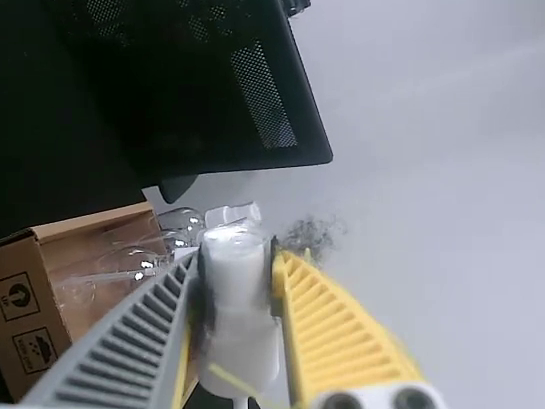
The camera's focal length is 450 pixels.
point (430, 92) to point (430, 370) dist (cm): 82
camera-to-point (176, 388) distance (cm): 9
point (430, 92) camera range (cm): 135
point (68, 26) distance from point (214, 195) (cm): 115
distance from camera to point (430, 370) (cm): 88
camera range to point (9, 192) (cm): 32
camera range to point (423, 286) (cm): 101
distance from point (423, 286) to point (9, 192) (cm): 88
